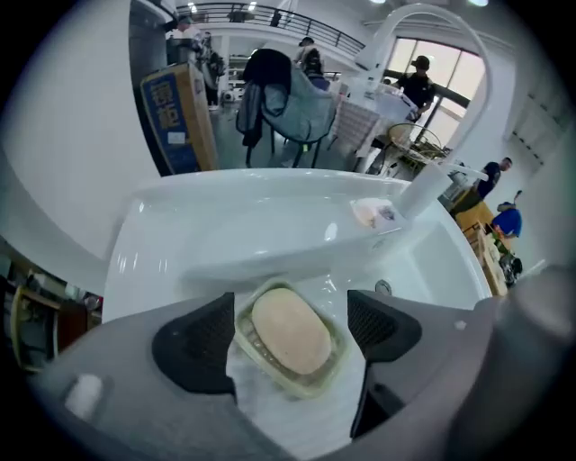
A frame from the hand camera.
true distance point (223, 149) to point (357, 152) - 134.3 cm
measured depth of point (292, 129) - 62.7 cm
real distance point (265, 117) to point (225, 167) - 63.1 cm
distance between point (378, 279) and point (302, 166) - 118.9 cm
point (357, 152) z distance from camera - 114.9 cm
point (378, 279) distance to camera - 31.9 cm
